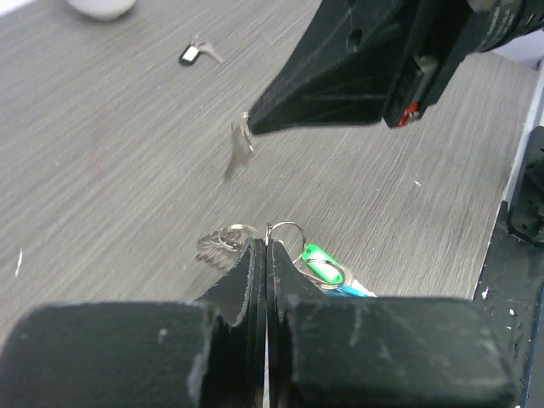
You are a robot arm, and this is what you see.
Prompt: Give me the range from the camera to the point at (494,249). Answer in centimetres.
Response: 36.0 centimetres

Prompt: What distance is the point at (163,206) from the camera at (centimetres)?
Response: 34.1 centimetres

Prompt: Find the distance between the point at (421,77) and the point at (255,246). Answer in centimetres.
Response: 11.4 centimetres

Prompt: What's the camera depth reading for the point at (129,150) (centimetres)?
Response: 37.1 centimetres

